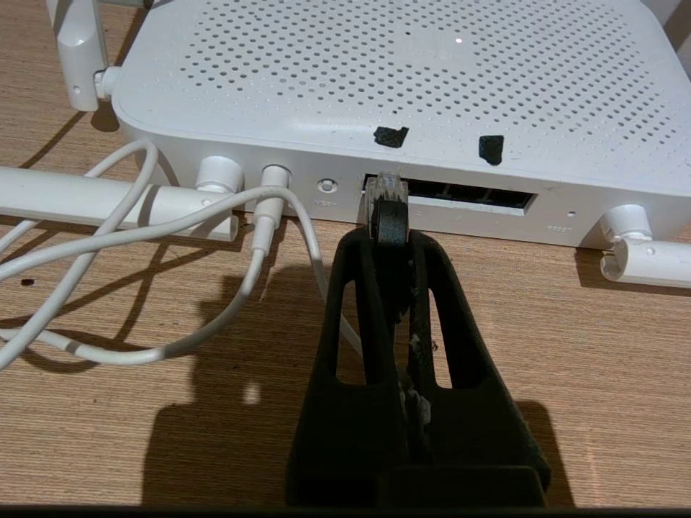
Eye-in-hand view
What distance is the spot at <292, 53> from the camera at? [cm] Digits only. 15.4
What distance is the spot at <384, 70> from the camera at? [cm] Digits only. 15.5
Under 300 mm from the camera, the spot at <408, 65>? yes
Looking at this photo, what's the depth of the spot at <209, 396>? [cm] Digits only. 12.9
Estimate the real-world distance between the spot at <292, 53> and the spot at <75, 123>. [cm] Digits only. 9.0
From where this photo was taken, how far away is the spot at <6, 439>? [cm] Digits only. 11.8
